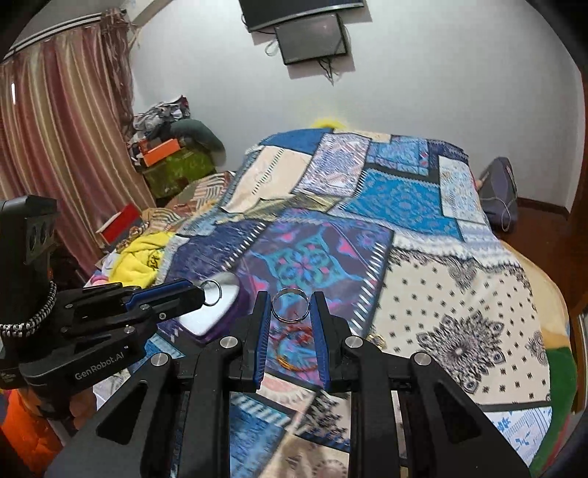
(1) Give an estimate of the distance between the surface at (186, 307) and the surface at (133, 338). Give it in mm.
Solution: about 55 mm
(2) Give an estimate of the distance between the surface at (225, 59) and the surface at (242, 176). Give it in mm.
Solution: about 1264 mm
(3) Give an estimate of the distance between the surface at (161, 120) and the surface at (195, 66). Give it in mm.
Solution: about 515 mm
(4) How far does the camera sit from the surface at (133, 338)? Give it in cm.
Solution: about 9.2 cm
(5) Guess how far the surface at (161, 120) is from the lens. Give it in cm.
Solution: about 135.7 cm
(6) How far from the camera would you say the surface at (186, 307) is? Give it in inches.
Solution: about 5.8 in
